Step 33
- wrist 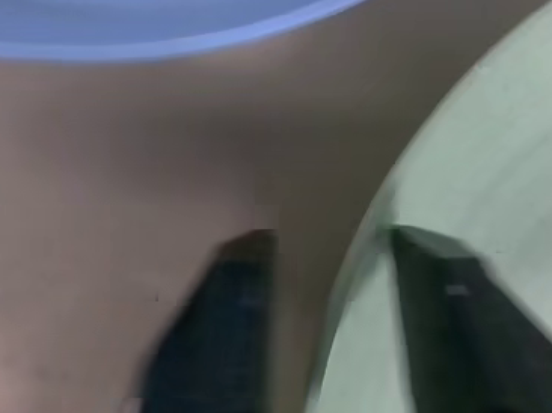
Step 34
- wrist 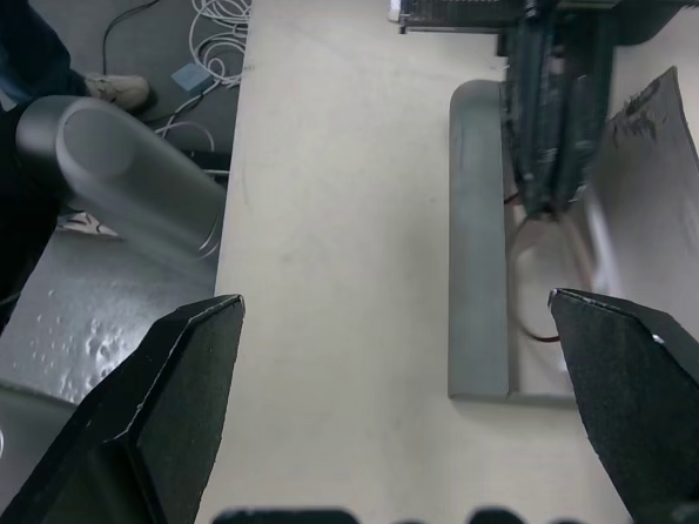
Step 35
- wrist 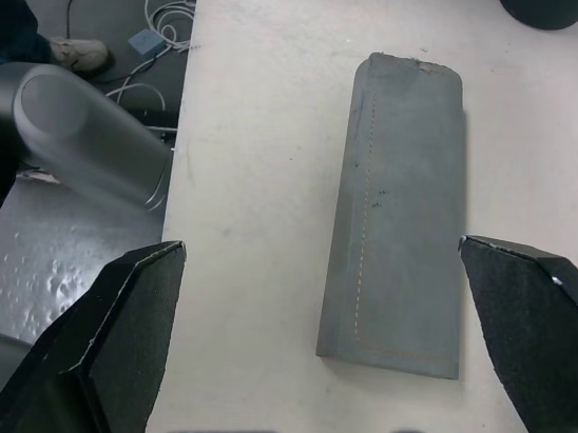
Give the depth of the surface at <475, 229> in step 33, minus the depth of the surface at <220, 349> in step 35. -7.0 centimeters
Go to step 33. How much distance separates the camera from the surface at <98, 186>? 10.9 centimeters
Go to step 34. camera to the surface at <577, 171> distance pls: 15.7 centimeters
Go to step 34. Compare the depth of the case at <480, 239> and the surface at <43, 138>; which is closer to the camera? the case at <480, 239>
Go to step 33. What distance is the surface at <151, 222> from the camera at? 11.1 centimeters
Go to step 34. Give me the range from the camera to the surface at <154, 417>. 6.2 centimeters
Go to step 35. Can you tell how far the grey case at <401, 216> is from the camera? 19.3 centimeters
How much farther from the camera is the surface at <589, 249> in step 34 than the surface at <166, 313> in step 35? 13.4 centimeters
